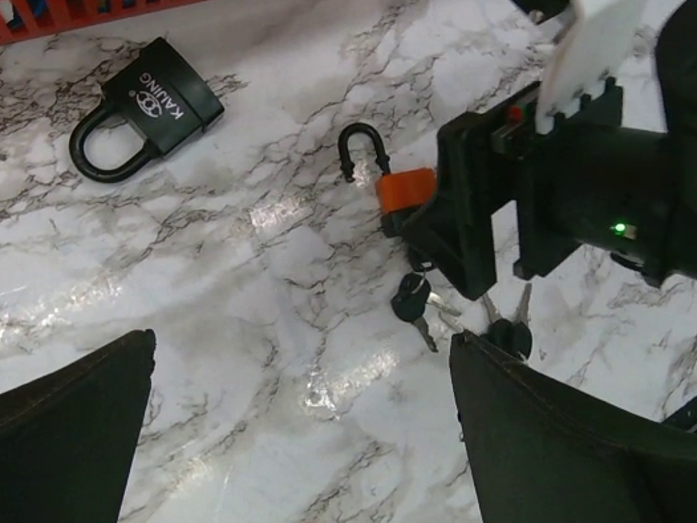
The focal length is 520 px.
Compared with the black Kajung padlock at (149, 105), point (420, 315) is farther from the lens by 3.0 in.
Compared with point (104, 260), point (679, 356) is farther from the lens by 6.5 in.
The scene depth at point (195, 291) is 12.7 in.
Of point (405, 373) and point (130, 210), the one in front from the camera's view is point (130, 210).
The camera is separated from point (100, 312) by 11.8 in.
The segment joining point (679, 356) and the black Kajung padlock at (149, 105) has a length of 18.7 in.
